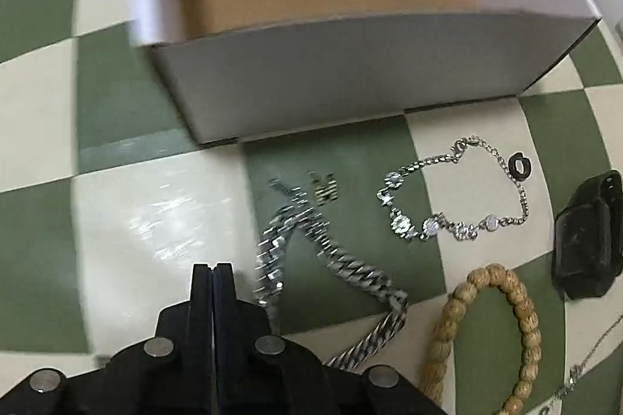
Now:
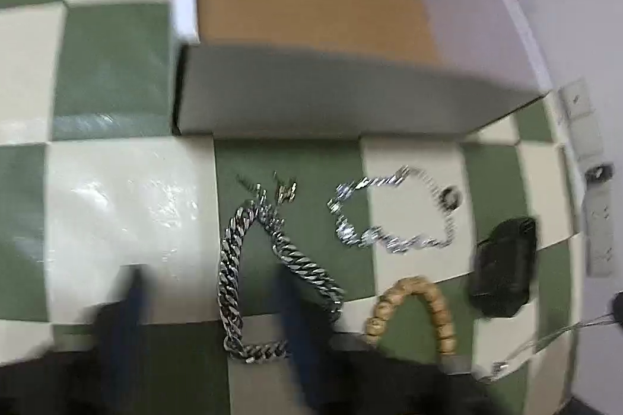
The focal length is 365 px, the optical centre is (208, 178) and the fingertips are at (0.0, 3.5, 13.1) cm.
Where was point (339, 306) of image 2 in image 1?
[402, 312]
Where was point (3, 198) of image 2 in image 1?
[39, 235]
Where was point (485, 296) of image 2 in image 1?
[572, 276]
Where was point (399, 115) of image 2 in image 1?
[439, 80]
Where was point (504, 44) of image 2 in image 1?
out of view
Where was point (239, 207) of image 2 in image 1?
[275, 214]
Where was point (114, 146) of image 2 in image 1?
[139, 170]
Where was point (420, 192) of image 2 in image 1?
[483, 166]
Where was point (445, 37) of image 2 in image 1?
out of view
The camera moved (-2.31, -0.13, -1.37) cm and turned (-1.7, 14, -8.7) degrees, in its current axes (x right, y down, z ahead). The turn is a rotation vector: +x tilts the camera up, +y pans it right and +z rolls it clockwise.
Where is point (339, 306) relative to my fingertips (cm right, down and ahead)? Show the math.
In image 1: (402, 312)
Lens distortion: too large to triangulate
Estimated depth ≈ 15.0 cm
Right of the camera ≈ 5.9 cm
Down from the camera ≈ 5.8 cm
From the fingertips = (right, down, depth) - fingertips = (5.9, 5.8, 15.0) - (0.0, 3.5, 13.1) = (5.9, 2.3, 1.9) cm
Between the fingers? no
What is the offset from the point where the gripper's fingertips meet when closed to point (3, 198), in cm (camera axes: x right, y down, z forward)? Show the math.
In image 1: (39, 235)
Lens distortion: significant, but it mostly cancels in the depth
With the camera's turn undone = (39, 235) rotated by (1.7, -14, 8.7) degrees = (-92, 195)
Disparity in x = -92 - 3 = -95 px
Pixels from centre = -92 - 208 = -300 px
Depth = (focal length · move right - pixels from centre · move ahead) / disparity = (365 · (-2.31) - (-300) · (-1.37)) / (-95) = (-843.15 - 411) / (-95) = -1254.15 / (-95) = 13.2 cm
Right of the camera ≈ -8.4 cm
Down from the camera ≈ 0.8 cm
From the fingertips = (right, down, depth) - fingertips = (-8.4, 0.8, 13.2) - (0.0, 3.5, 13.1) = (-8.4, -2.7, 0.1) cm
Between the fingers? no
